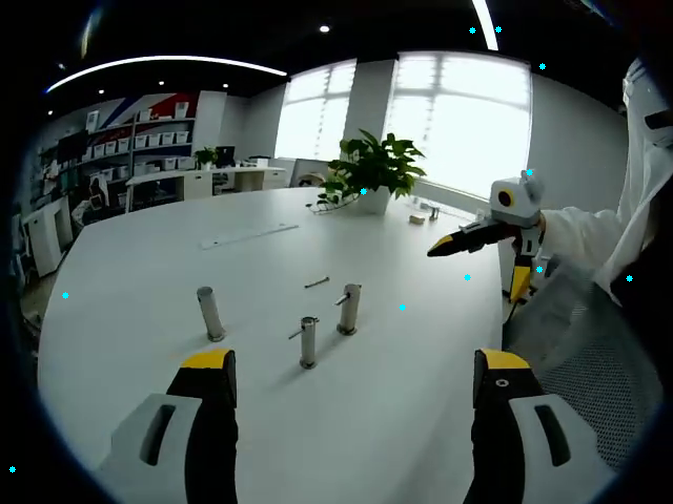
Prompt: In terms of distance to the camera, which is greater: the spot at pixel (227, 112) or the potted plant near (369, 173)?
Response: Looks like the spot at pixel (227, 112).

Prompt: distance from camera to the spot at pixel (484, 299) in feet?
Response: Maybe 1.3 ft.

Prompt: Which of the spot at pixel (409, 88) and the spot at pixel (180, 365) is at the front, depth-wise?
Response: The spot at pixel (180, 365), it seems.

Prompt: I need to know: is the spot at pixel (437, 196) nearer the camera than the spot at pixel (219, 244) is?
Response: No

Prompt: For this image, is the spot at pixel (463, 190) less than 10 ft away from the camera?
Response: Yes

